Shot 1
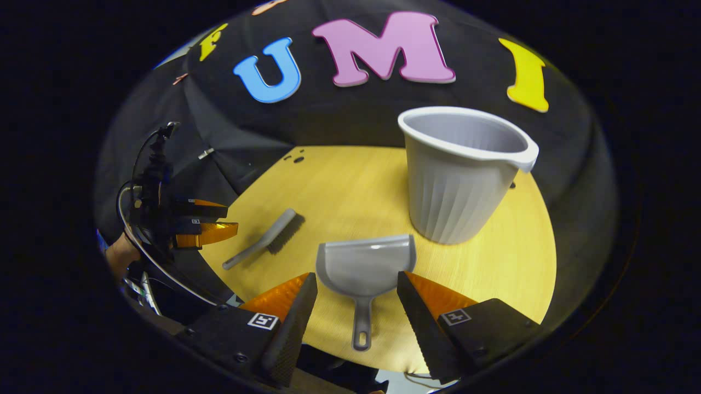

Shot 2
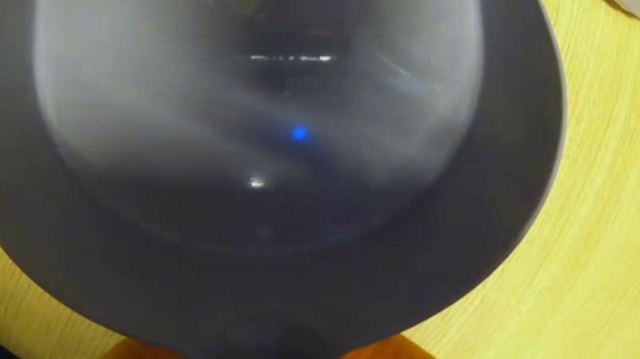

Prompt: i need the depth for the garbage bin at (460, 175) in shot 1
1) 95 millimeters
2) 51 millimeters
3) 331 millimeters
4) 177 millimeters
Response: 4) 177 millimeters

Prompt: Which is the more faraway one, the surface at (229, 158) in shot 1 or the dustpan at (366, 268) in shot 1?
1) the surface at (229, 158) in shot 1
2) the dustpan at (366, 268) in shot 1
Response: 1) the surface at (229, 158) in shot 1

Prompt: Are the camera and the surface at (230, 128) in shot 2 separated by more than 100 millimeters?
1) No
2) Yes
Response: 2) Yes

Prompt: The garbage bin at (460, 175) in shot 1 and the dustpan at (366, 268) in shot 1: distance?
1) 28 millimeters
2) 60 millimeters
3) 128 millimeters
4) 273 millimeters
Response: 4) 273 millimeters

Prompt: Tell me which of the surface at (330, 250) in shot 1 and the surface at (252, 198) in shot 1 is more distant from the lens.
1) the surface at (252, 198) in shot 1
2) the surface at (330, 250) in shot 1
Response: 1) the surface at (252, 198) in shot 1

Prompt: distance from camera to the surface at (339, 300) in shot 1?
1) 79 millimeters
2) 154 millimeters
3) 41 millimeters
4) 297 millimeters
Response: 4) 297 millimeters

